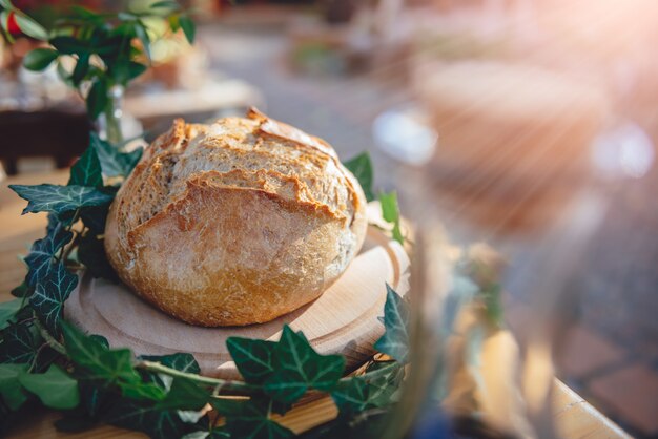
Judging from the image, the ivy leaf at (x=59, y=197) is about 8.1 centimeters long.
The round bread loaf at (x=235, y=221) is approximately 20.0 centimeters in width.
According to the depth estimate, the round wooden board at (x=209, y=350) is 57.3 centimeters from the camera.
